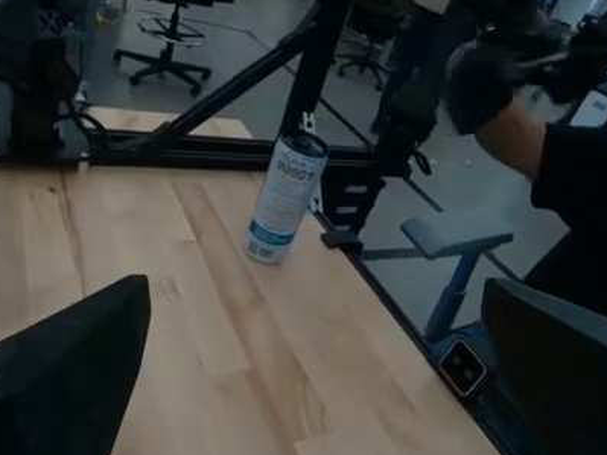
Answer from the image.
> How far away from the viewer does the point at (64, 454) sit (inches)?
Measured from the camera, the point at (64, 454) is 2.7 in away.
> Camera distance of the point at (332, 270) (inches)?
From the viewpoint of this photo, the point at (332, 270) is 24.7 in away.
> I want the depth gap: how far behind the point at (250, 317) is the point at (207, 22) (inches)?
Depth-wise, the point at (207, 22) exceeds the point at (250, 317) by 142.7 in.
> Say the depth of the point at (105, 73). [inches]
The camera is separated from the point at (105, 73) by 119.1 in.
> Please report the distance between the lens and the point at (376, 416). [inches]
The distance between the lens and the point at (376, 416) is 18.2 in.
> Please give distance of the point at (484, 361) from the point at (64, 454). [inches]
Straight-line distance, the point at (484, 361) to the point at (64, 454): 19.0 in.
